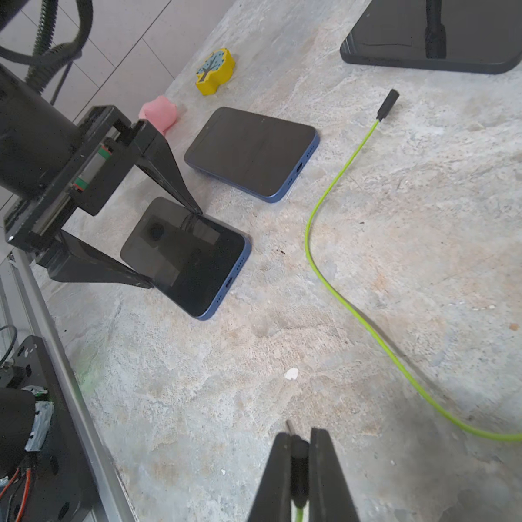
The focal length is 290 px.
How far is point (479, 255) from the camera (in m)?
0.158
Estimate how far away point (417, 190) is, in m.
0.190
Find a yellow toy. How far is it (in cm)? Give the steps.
Location: (215, 71)
Endpoints: (198, 88), (231, 55)
Span in pixels = √((231 − 198)² + (88 − 55)²) = 47 px
True span ≈ 5.5 cm
Distance = focal length × true span ÷ span in pixels = 290 × 5.5 ÷ 47 = 33.9 cm
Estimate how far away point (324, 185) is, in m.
0.227
